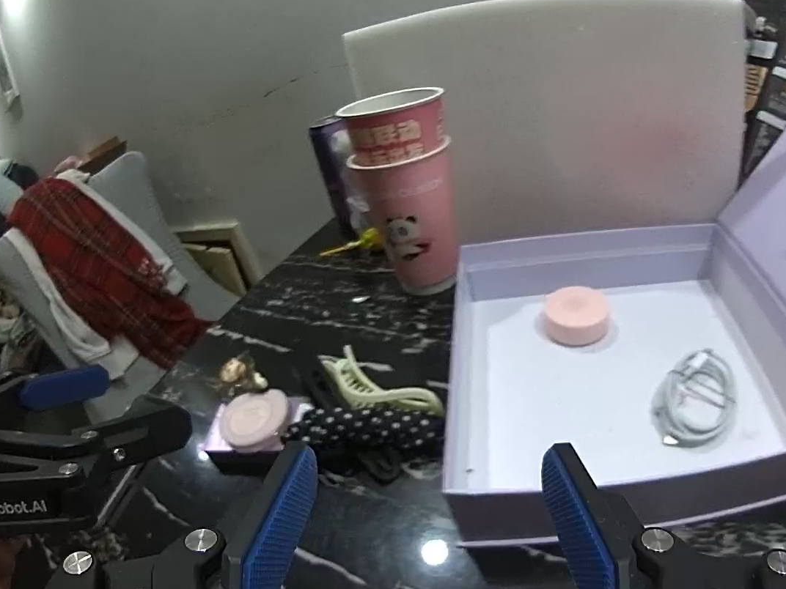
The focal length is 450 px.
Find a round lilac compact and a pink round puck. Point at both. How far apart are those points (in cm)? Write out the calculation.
Round lilac compact: pixel (251, 420), depth ~ 29.4 cm
Pink round puck: pixel (575, 315), depth ~ 31.6 cm
Difference in the image plane ~ 24.1 cm
Depth difference = 31.6 - 29.4 = 2.2 cm
Total distance = sqrt(difference in the image plane**2 + depth difference**2) = sqrt(24.1**2 + 2.2**2) = 24.2 cm
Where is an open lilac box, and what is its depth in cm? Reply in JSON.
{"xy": [695, 502], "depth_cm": 18.7}
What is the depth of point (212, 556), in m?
0.07
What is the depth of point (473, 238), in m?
0.42
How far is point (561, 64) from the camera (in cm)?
29.1
